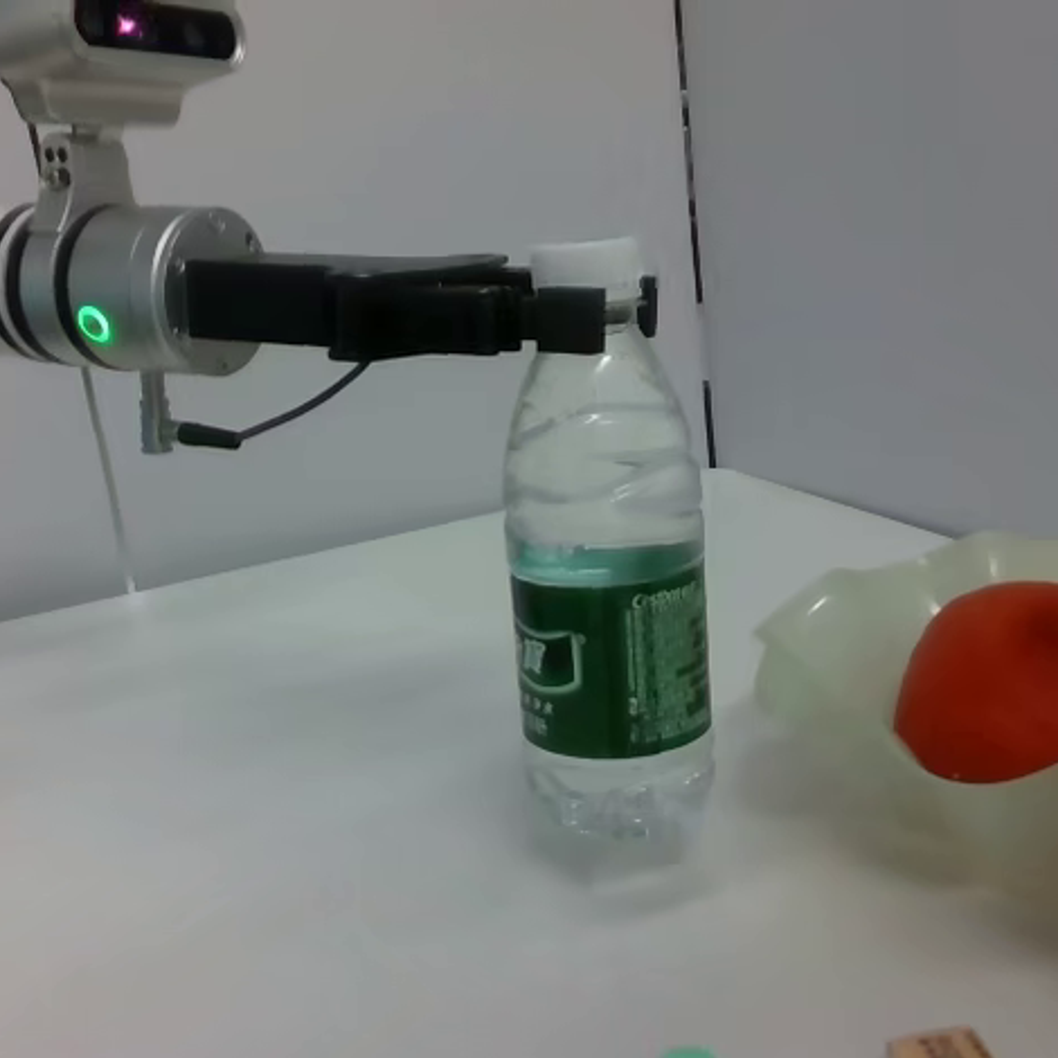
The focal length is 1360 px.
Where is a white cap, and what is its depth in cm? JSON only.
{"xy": [599, 264], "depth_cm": 38.6}
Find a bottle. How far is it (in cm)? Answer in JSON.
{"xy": [606, 485], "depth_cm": 39.5}
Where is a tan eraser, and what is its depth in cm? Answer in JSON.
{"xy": [951, 1047], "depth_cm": 32.2}
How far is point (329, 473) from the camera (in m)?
0.878
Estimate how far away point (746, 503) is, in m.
0.848
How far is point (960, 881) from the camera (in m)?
0.415
